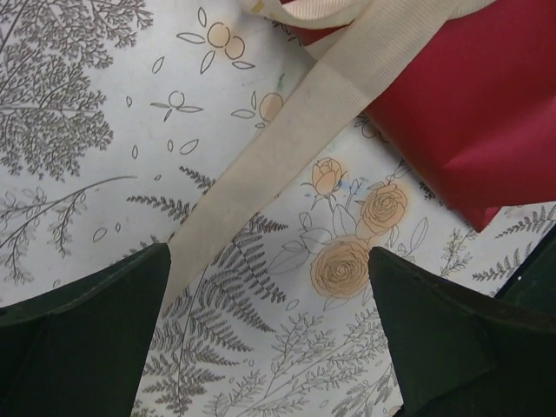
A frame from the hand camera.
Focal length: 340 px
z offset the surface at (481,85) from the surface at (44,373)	5.5 centimeters
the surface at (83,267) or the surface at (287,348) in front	The surface at (83,267)
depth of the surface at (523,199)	16.3 centimeters
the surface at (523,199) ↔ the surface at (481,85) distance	7.1 centimeters
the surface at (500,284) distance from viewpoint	22.6 centimeters
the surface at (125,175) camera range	15.2 centimeters
